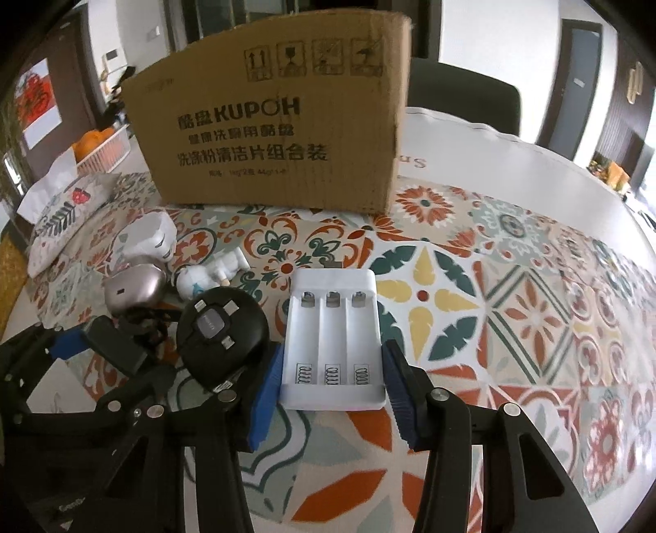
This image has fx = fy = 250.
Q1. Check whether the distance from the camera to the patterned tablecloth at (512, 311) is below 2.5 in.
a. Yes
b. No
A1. b

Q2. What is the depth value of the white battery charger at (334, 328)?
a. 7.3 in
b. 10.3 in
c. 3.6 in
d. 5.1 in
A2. d

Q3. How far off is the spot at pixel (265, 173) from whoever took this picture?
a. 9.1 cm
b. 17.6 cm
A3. b

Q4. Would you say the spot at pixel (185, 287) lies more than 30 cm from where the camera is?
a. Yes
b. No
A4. b

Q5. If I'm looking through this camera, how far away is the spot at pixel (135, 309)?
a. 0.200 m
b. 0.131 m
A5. b

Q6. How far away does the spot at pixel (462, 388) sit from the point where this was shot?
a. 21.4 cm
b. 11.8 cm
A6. b

